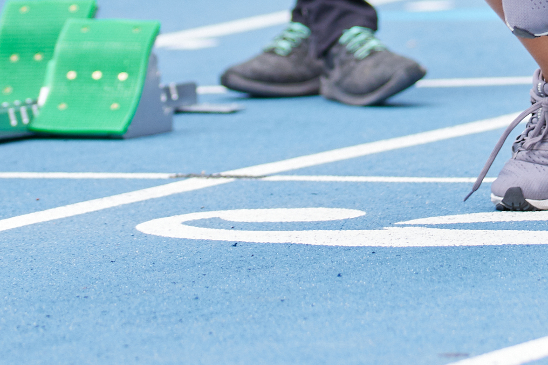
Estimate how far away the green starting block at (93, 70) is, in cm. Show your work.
Edge pixels: (31, 121), (172, 120)
Real size ~ 29.2 cm
Size in pixels = sqrt((172 - 31)**2 + (121 - 120)**2) = 141 px
Focal length ~ 4510 px
Depth = focal length * real size / size in pixels = 4510 * 29.2 / 141 = 934.0 cm
